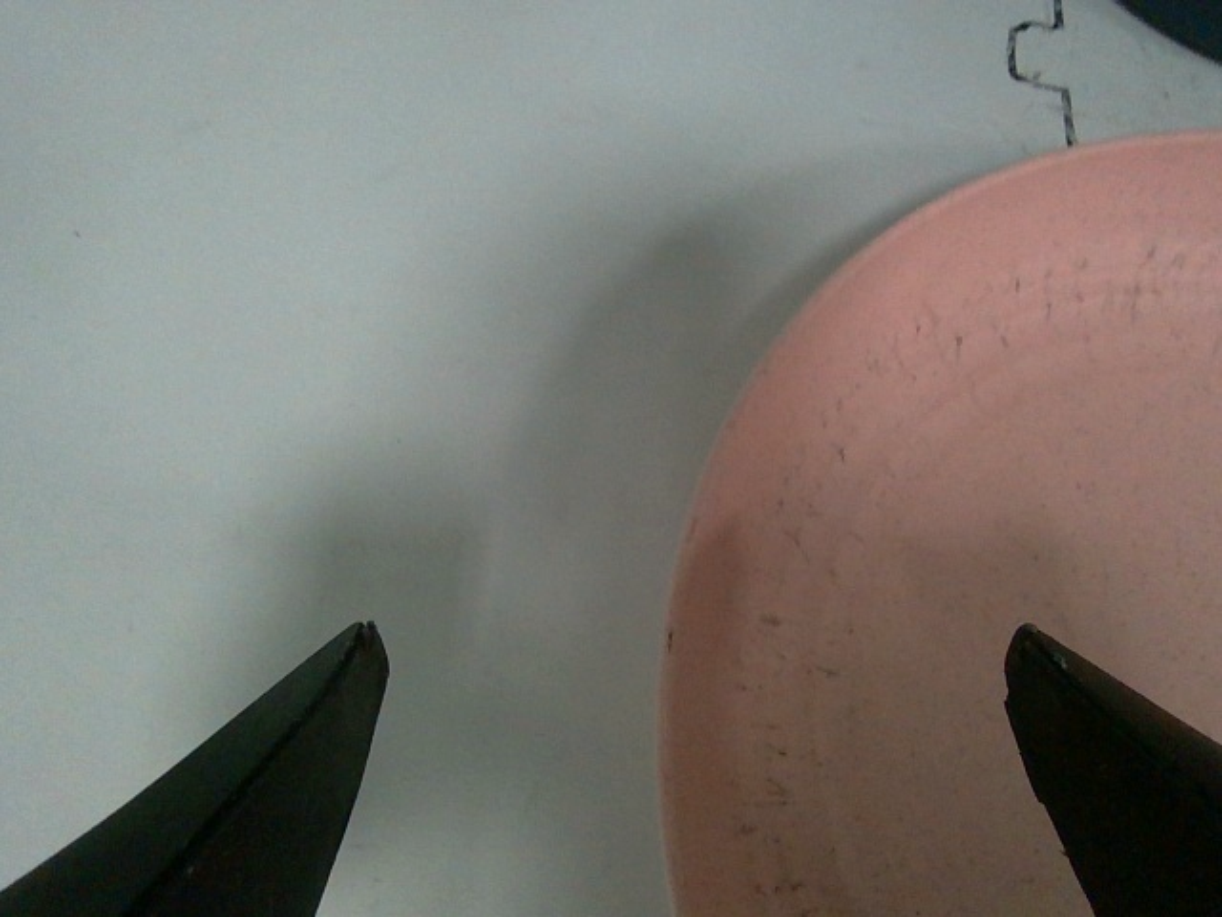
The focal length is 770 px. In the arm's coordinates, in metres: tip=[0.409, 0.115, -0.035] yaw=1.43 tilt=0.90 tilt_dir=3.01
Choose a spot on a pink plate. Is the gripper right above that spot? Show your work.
Pink plate: pixel (969, 449)
Going straight down, the gripper lands at: (667, 648)
Offset right in the picture ≈ 0.063 m
Offset up in the picture ≈ 0.043 m
Picture right, in the arm's axes = (cos(yaw), sin(yaw)) = (cos(1.43), sin(1.43)) = (0.140, 0.990)
Picture up, in the arm's axes = (-sin(yaw), cos(yaw)) = (-0.990, 0.140)
Move = offset right · picture right + offset up · picture up = 0.063 · (0.140, 0.990) + 0.043 · (-0.990, 0.140) = (-0.034, 0.068) m
New position = tip + move = (0.409, 0.115) + (-0.034, 0.068) = (0.375, 0.183) m
Length of the move = √((-0.034)² + 0.068²) = 0.076 m
Lined up (within 0.02 m)? 0.076 ≥ 0.02, so no
